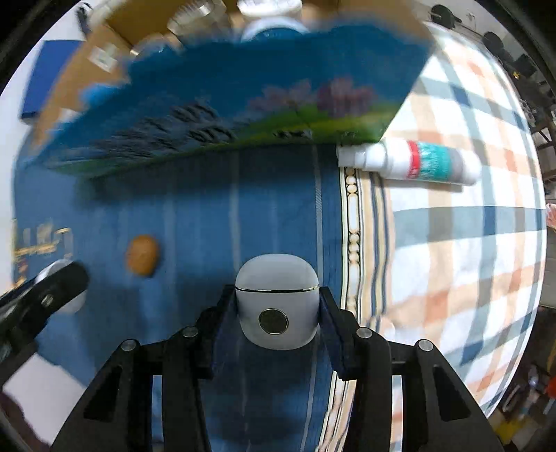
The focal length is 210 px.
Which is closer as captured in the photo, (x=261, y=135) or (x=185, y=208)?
(x=261, y=135)

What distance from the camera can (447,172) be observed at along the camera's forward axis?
116mm

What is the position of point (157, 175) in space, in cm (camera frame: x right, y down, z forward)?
(-10.8, -5.4, 16.7)

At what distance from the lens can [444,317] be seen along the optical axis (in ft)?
0.430

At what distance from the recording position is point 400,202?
0.138 meters

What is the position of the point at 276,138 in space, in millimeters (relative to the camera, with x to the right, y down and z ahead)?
(0, -66, 137)

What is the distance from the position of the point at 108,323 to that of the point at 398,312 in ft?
0.993

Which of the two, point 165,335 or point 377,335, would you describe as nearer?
point 377,335

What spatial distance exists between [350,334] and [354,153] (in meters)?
0.116

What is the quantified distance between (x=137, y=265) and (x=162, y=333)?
0.231ft

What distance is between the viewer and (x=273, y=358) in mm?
152

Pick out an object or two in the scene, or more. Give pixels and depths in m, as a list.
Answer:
- white rounded case (277, 299): 0.102 m

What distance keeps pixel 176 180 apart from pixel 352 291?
166mm

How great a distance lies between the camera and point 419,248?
0.136m

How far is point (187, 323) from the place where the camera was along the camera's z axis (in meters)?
0.164

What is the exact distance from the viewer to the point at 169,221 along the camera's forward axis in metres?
0.165

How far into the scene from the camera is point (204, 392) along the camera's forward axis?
0.531 ft

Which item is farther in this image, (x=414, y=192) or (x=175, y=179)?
(x=175, y=179)
